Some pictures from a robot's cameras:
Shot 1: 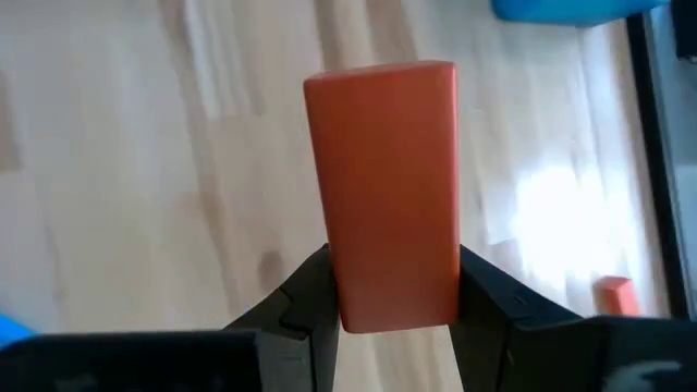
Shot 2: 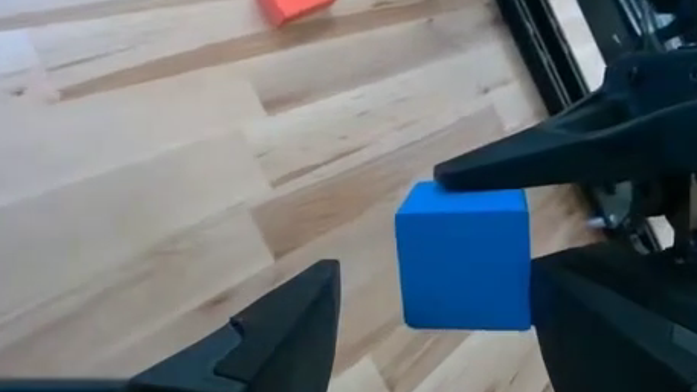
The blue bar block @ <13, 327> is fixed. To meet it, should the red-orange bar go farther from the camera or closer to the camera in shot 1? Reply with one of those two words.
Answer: Farther
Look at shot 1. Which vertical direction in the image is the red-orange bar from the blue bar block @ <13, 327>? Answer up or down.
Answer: Up
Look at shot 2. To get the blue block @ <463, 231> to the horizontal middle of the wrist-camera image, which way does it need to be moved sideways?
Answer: Left
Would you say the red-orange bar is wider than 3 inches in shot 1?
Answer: No
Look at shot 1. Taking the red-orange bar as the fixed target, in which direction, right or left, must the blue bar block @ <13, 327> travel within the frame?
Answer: Right
